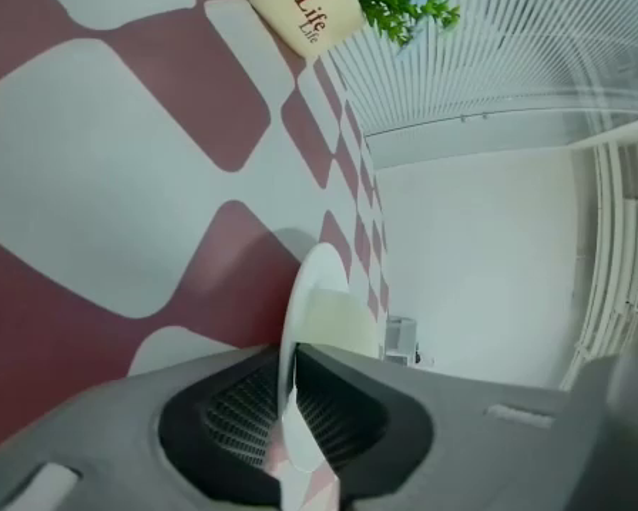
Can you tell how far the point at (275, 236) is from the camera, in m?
Approximately 0.127 meters.
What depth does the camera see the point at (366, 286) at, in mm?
Approximately 315 millimeters.
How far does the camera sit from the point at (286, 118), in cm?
Approximately 14.3 centimeters.
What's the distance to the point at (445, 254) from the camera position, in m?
Approximately 2.115 meters.
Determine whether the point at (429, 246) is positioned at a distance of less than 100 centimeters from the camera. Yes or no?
No.
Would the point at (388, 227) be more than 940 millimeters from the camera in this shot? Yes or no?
Yes.
